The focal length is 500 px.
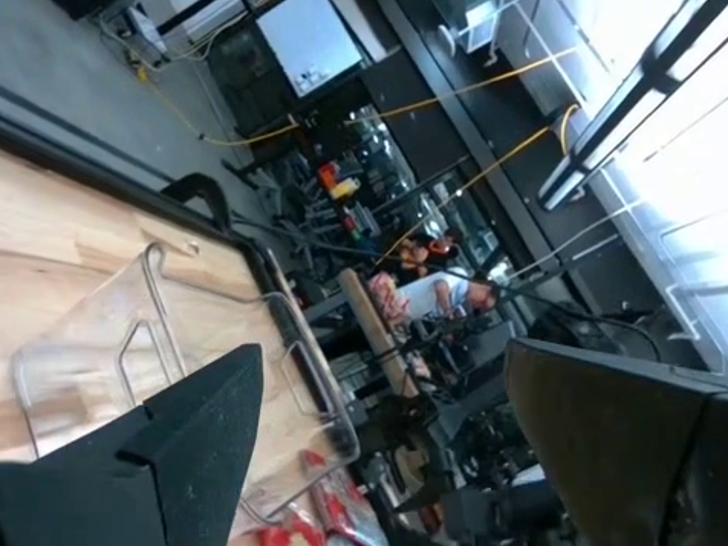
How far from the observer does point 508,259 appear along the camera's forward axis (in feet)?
12.196

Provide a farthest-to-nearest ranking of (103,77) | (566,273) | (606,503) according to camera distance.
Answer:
1. (566,273)
2. (103,77)
3. (606,503)

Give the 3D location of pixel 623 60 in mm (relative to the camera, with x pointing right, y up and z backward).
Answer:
(1542, 1269, -3037)

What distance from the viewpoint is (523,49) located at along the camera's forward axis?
3872 millimetres

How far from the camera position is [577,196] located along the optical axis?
3685 mm

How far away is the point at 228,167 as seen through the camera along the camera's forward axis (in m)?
3.687

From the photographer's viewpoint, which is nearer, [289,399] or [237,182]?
[289,399]

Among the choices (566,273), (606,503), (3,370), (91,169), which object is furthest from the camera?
(566,273)

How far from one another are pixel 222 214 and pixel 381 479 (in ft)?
1.534

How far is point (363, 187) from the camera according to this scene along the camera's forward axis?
3.668 metres

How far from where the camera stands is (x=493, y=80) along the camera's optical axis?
389.1 centimetres

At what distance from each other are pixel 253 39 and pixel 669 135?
295.9 cm

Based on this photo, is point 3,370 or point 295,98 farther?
point 295,98

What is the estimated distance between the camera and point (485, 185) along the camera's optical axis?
12.408 ft

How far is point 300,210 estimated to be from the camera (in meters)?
3.679

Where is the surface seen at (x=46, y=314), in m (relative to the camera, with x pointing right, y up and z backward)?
(-0.218, -0.028, -0.326)

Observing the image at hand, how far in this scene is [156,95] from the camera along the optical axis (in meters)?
3.352

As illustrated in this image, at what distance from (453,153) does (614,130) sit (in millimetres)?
1375

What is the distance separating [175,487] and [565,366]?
0.208 feet

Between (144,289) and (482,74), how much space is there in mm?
4084

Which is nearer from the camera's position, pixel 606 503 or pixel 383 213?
pixel 606 503

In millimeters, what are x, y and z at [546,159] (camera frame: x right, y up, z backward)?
(1370, 852, -3814)

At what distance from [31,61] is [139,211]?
2.072 metres
